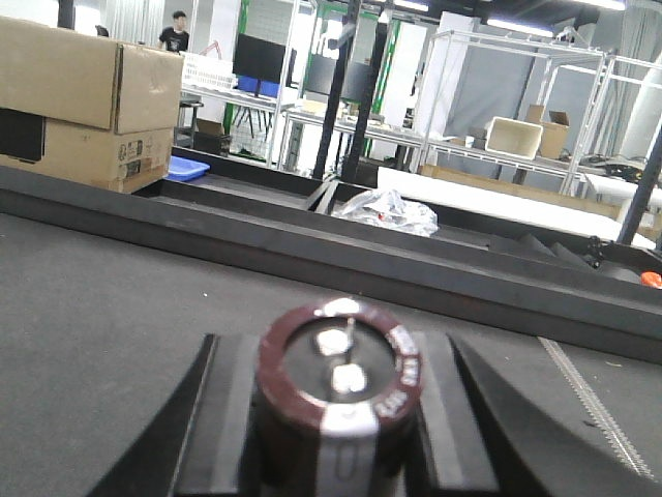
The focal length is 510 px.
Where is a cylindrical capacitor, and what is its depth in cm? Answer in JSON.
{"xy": [338, 364], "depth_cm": 9.1}
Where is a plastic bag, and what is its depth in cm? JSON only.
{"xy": [378, 207], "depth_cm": 148.2}
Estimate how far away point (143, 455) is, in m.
0.079
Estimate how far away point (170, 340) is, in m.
0.564
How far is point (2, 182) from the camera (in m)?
0.789
